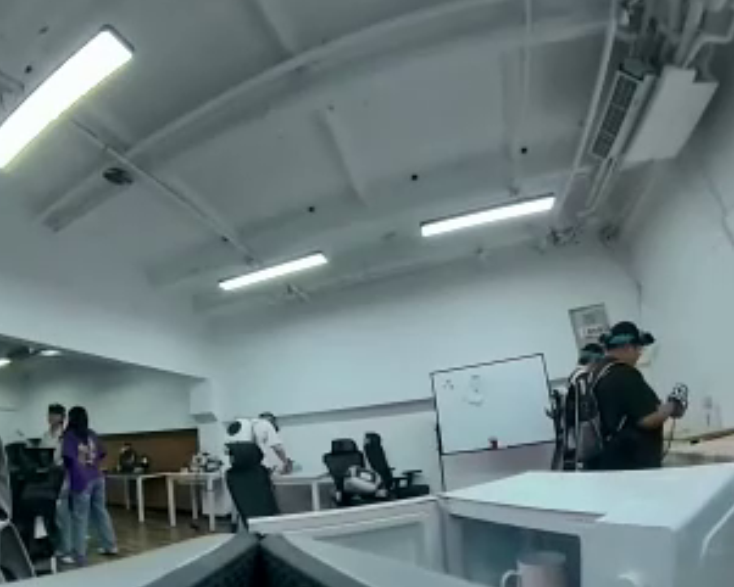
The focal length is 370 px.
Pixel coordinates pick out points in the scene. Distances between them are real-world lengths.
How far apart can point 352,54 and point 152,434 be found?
538.7 cm

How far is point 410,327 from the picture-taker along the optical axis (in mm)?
4523

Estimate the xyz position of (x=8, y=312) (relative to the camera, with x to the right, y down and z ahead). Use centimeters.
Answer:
(-298.1, 3.9, 220.0)

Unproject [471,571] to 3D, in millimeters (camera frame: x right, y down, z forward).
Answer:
(229, 509, 595)

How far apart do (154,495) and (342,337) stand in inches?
148.45

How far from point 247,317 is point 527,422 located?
12.222ft

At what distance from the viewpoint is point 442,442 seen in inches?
146.68

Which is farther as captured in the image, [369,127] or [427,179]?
[427,179]

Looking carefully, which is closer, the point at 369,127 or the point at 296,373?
the point at 369,127

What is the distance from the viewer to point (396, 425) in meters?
4.231

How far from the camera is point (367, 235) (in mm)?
4190

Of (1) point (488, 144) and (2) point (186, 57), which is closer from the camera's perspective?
(2) point (186, 57)

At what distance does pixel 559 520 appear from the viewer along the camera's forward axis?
0.416 metres

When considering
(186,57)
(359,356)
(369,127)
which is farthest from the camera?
(359,356)

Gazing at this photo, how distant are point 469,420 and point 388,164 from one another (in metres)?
2.615

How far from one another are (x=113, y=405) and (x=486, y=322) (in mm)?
5570

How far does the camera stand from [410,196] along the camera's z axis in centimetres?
373.2

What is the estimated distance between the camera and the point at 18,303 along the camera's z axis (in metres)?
2.307

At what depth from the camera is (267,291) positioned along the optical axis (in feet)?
15.369

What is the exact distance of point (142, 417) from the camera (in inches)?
184.48

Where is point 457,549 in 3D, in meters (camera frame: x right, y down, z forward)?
(0.190, 0.456, 0.594)

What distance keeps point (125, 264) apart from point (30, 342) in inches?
60.96

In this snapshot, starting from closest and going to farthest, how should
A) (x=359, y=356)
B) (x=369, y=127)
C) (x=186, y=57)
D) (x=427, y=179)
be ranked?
(x=186, y=57), (x=369, y=127), (x=427, y=179), (x=359, y=356)
